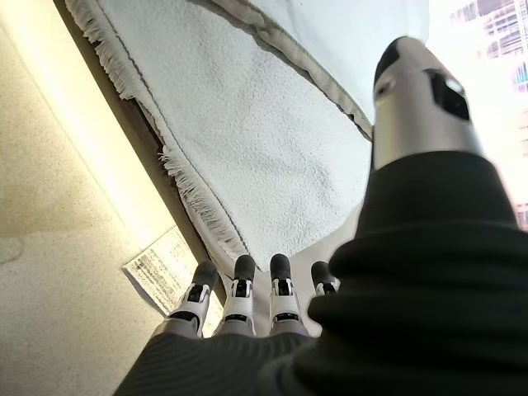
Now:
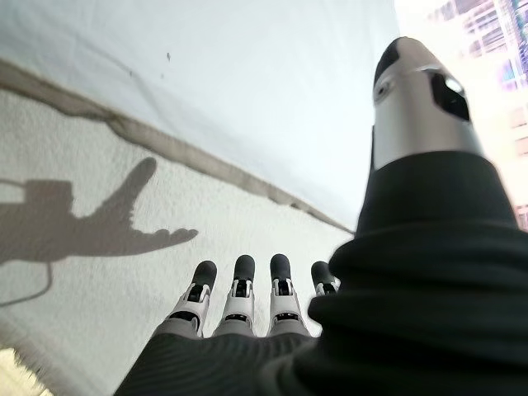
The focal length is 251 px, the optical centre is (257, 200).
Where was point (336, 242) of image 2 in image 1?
hidden
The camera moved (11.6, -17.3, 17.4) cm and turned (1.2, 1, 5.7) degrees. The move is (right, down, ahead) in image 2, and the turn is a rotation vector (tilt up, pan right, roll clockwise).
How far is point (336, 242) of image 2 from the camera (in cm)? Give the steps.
In image 1: hidden, so can't triangulate
Estimated depth ≈ 39.9 cm
